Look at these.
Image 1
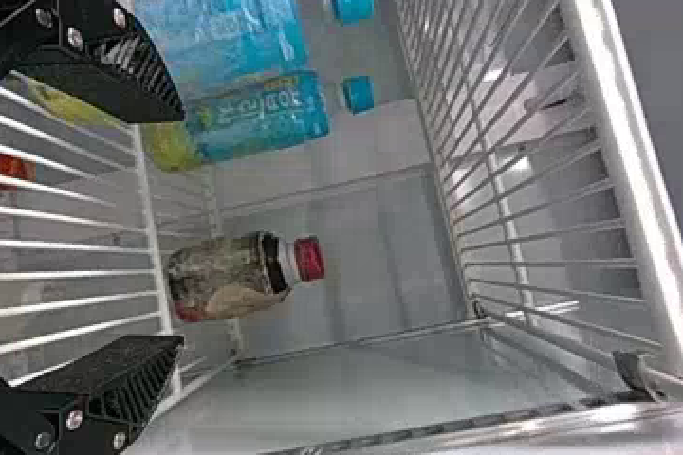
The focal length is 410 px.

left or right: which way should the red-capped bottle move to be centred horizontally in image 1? right
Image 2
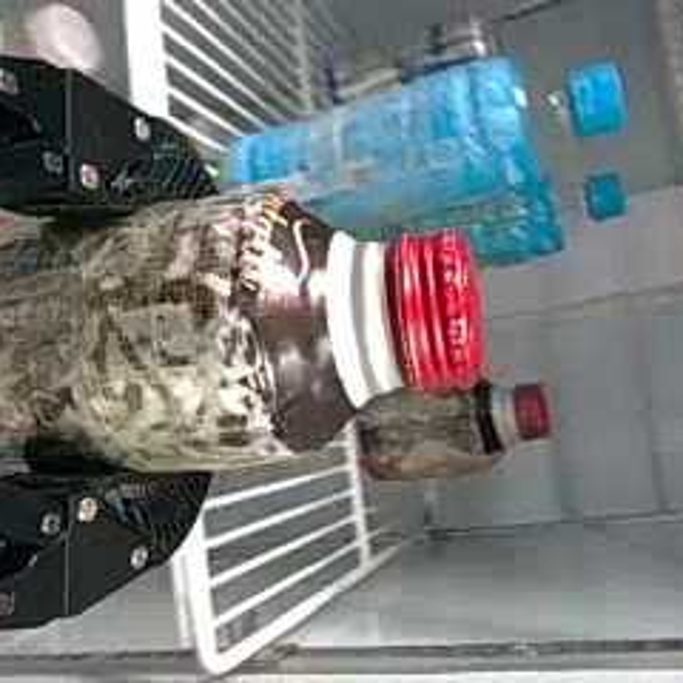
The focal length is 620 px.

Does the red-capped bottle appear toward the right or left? right
